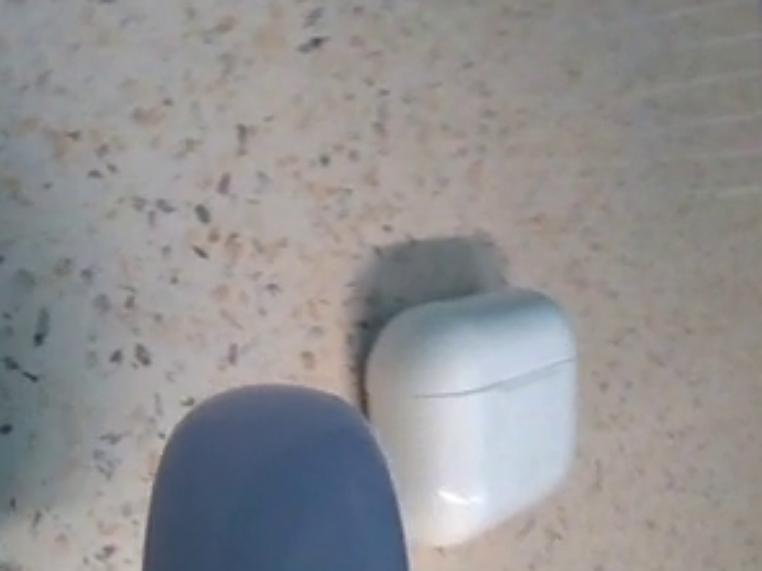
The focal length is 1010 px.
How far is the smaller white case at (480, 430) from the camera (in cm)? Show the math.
Physical size ≈ 4.1 cm
Endpoints: (456, 301), (498, 521)
Apparent size = sqrt((498 - 456)^2 + (521 - 301)^2) = 224 px
Distance = focal length * physical size / apparent size = 1010 * 4.1 / 224 = 18.5 cm
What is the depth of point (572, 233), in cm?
25.6
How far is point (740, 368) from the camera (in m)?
0.37
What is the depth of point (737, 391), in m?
0.37
